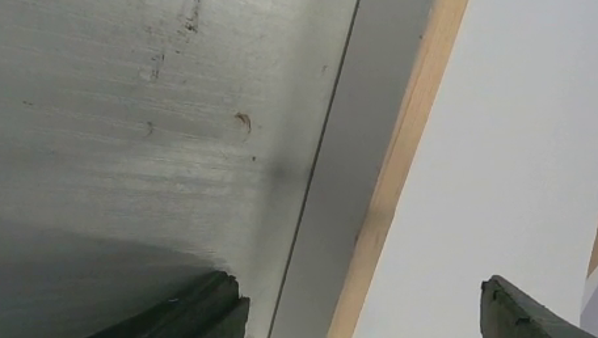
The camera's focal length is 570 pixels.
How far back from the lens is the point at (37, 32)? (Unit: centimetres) 9.3
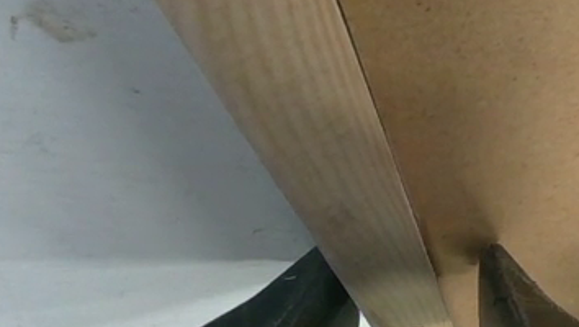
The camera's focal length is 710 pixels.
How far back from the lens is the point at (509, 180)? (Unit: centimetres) 13.4
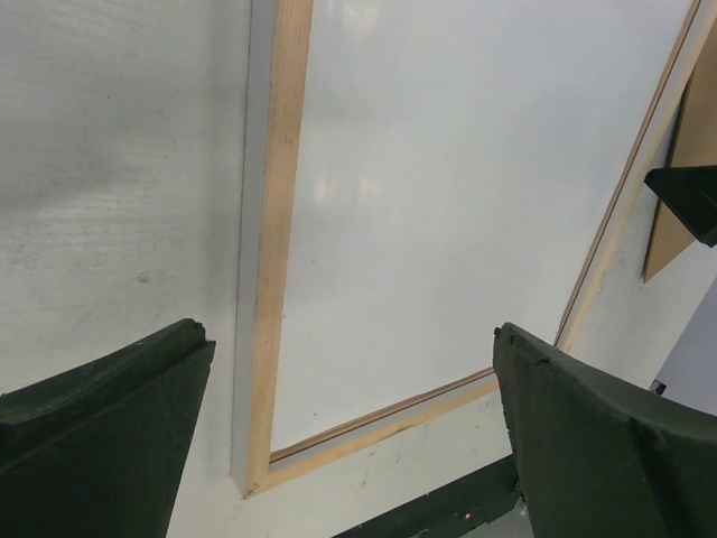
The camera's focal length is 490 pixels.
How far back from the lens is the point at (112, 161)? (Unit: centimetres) 18.2
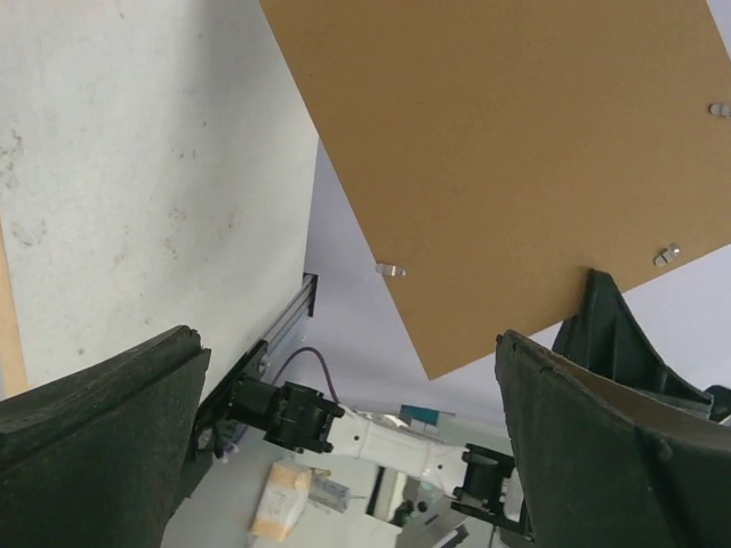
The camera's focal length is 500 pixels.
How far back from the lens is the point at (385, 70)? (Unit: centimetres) 32.7
